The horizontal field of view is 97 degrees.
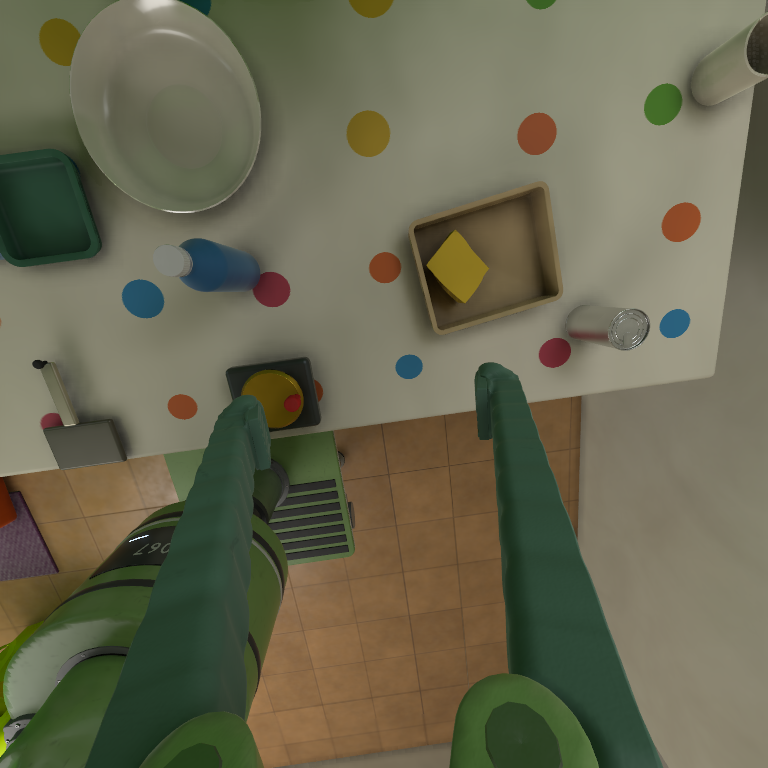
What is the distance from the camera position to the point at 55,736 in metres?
0.379

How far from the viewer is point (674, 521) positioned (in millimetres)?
1145

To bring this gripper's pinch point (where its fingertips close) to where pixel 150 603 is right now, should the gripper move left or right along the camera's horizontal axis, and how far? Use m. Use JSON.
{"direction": "left", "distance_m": 0.046}

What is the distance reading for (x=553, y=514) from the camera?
3.53 inches

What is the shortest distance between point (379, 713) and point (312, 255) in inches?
107.43

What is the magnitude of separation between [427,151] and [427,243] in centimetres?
14.0

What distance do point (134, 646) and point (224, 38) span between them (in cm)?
67.3

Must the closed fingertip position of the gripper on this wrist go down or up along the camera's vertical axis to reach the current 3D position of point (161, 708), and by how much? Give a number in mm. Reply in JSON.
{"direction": "down", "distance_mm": 40}

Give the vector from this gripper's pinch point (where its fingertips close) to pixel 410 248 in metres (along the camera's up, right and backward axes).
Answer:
(0.252, 0.055, -0.355)

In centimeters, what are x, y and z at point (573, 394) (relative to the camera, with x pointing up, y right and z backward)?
(-2.1, 38.0, -67.5)

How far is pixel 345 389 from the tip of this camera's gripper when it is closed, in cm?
42.3

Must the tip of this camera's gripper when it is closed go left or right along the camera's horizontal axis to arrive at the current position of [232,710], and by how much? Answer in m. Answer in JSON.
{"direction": "left", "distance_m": 0.022}

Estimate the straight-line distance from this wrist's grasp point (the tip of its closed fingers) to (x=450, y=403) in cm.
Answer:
45.8

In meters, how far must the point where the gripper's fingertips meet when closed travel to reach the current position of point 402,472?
1.481

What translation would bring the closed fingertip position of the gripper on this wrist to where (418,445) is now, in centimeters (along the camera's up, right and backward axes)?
(-28.0, 17.4, -138.2)

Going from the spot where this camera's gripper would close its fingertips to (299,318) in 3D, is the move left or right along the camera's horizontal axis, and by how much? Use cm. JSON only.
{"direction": "left", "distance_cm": 14.5}

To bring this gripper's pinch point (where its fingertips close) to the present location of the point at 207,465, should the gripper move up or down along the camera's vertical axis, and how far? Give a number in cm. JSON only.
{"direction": "down", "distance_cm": 2.0}

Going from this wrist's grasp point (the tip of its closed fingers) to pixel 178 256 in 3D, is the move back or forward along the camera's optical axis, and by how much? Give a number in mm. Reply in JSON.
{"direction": "forward", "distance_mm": 139}

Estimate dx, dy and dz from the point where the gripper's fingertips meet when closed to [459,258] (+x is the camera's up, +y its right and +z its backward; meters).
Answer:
(0.217, 0.130, -0.309)

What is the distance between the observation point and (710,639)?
106.9 cm
